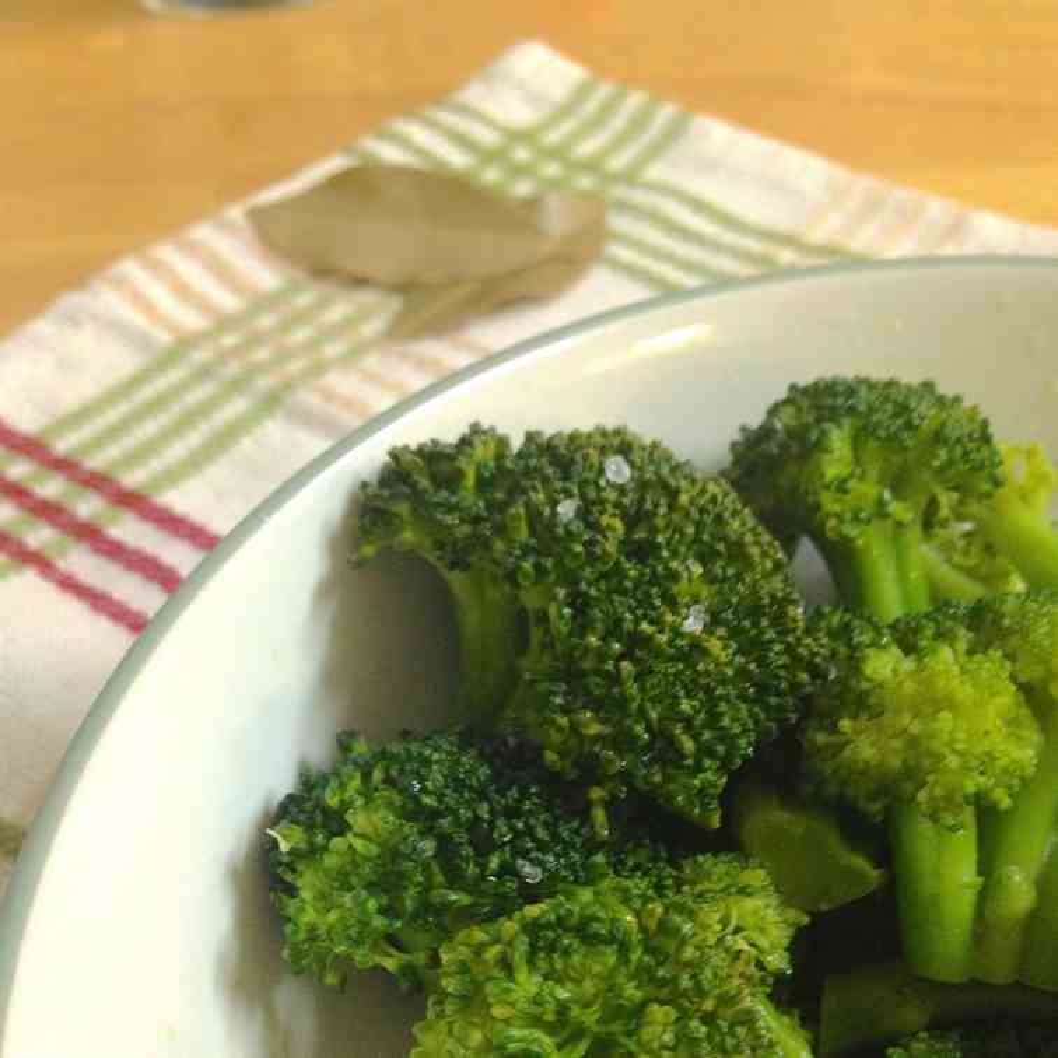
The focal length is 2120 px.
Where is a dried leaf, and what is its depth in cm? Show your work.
Pixel: (437, 241)
Endpoints: (249, 219), (596, 255)
Size in pixels = √((596 - 249)² + (255 - 219)²) = 349 px
True size ≈ 7.1 cm
Depth = focal length × true size / size in pixels = 2120 × 7.1 / 349 = 43.1 cm
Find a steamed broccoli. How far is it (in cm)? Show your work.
Pixel: (603, 602)
Endpoints: (393, 451), (771, 736)
Size in pixels = √((771 - 393)² + (736 - 451)²) = 473 px
True size ≈ 5.9 cm
Depth = focal length × true size / size in pixels = 2120 × 5.9 / 473 = 26.4 cm
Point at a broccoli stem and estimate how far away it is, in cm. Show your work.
Pixel: (935, 892)
Endpoints: (915, 806), (945, 980)
Size in pixels = √((945 - 915)² + (980 - 806)²) = 177 px
True size ≈ 2.1 cm
Depth = focal length × true size / size in pixels = 2120 × 2.1 / 177 = 25.2 cm
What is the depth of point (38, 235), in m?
0.44
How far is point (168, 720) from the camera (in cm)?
24.2
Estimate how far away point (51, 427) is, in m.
0.39
